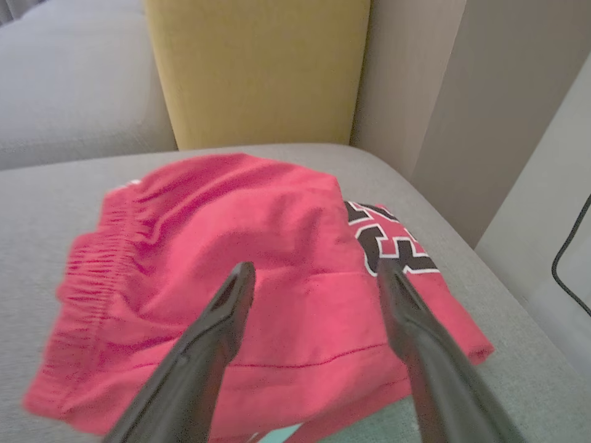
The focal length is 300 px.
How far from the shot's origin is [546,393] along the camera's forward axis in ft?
0.561

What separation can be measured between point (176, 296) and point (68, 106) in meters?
0.547

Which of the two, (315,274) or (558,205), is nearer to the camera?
(315,274)

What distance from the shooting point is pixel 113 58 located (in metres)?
0.724

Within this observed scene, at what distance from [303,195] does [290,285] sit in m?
0.052

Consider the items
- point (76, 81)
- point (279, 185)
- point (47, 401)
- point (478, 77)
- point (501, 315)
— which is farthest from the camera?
point (76, 81)

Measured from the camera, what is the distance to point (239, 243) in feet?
0.479

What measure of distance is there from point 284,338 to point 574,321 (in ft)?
1.864

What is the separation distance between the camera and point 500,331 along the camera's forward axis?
0.679ft

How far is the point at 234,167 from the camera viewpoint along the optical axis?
0.192 metres

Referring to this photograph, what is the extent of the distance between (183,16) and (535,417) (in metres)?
0.511

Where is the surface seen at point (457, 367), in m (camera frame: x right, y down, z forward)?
(0.036, 0.032, 0.062)

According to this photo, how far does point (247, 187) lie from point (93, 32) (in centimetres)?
101.0

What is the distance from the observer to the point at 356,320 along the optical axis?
133 mm

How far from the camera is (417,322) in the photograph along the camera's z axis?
77mm

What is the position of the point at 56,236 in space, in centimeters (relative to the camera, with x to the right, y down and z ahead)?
(-19.1, 1.2, 24.8)

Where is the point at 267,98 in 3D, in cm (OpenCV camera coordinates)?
(-4.1, -18.1, 46.5)

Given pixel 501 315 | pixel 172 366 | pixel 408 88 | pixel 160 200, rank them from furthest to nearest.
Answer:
pixel 408 88, pixel 501 315, pixel 160 200, pixel 172 366

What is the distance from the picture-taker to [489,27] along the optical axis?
1.098ft

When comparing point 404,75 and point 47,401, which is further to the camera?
point 404,75

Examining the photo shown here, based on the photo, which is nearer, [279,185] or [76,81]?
[279,185]

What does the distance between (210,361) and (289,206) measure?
0.104 meters

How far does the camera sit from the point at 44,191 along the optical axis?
302mm
